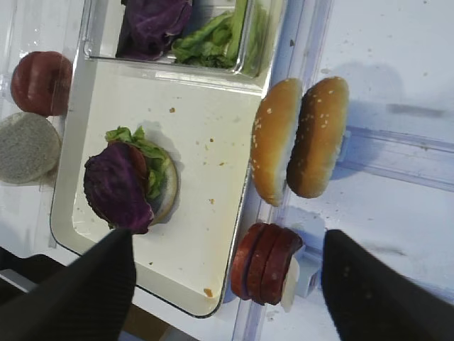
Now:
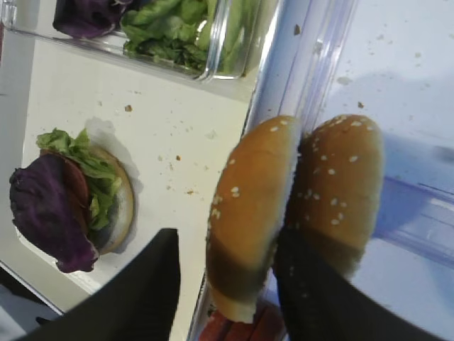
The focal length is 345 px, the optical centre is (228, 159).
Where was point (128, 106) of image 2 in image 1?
[172, 109]
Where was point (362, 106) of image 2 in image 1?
hidden
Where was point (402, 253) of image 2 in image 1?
[375, 179]
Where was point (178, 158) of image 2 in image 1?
[211, 140]
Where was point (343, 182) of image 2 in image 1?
[326, 104]
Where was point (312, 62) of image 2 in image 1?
[303, 61]
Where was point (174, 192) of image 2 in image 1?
[209, 166]
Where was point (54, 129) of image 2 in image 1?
[119, 127]
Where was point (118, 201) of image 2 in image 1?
[167, 177]
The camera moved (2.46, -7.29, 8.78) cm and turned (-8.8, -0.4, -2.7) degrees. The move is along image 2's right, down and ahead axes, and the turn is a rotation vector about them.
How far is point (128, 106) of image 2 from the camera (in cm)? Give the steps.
Same point in image 1: (172, 109)
Lens distortion: small
With the camera's turn undone = (172, 109) rotated by (8.8, 0.4, 2.7) degrees = (176, 51)
Disparity in y = 51 - 106 = -55 px
Pixels from centre = 51 - 159 = -108 px
Depth = (focal length * move down - pixels from centre * move ahead) / disparity = (345 * (-7.29) - (-108) * 8.78) / (-55) = (-2515.05 - (-948.24)) / (-55) = -1566.81 / (-55) = 28.5 cm
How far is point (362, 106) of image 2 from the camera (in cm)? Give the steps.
Same point in image 1: hidden, so can't triangulate
Depth ≈ 19.5 cm
